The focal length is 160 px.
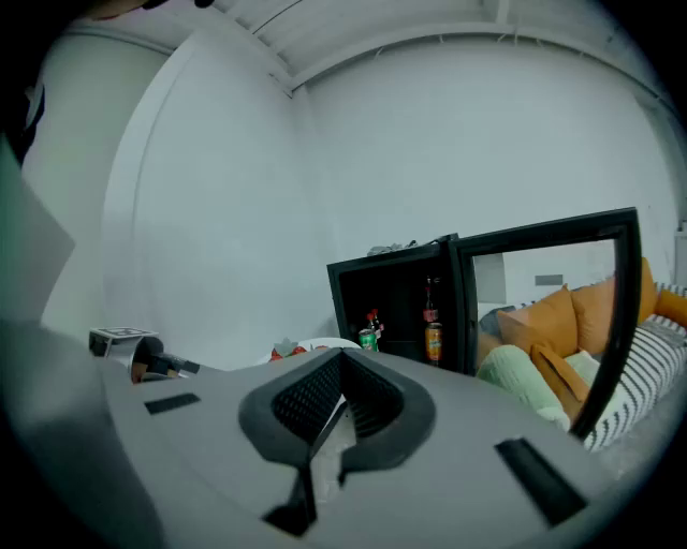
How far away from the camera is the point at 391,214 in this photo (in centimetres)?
75.9

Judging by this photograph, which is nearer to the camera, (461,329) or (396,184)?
(461,329)

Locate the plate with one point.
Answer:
(337, 343)

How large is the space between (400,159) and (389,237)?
0.412 m

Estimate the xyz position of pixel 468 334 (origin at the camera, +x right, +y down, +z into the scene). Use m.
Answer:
(0.291, 0.147, 0.313)

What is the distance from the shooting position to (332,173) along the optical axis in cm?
86.2

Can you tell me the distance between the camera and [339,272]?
0.483m

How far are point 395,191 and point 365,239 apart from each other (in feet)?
0.943

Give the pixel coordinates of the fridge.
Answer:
(397, 306)

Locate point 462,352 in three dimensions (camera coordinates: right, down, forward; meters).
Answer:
(0.285, 0.196, 0.320)

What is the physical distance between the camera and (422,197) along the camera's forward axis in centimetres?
68.8

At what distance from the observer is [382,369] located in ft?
0.250

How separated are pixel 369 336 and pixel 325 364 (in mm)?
464

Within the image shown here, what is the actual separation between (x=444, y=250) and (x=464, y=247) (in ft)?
0.193

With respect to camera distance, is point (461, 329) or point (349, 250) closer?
point (461, 329)

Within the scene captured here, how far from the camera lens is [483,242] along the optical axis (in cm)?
27.0

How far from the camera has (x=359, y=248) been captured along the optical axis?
85.0 centimetres

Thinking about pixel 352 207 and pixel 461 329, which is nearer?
pixel 461 329

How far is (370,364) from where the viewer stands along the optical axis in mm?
83
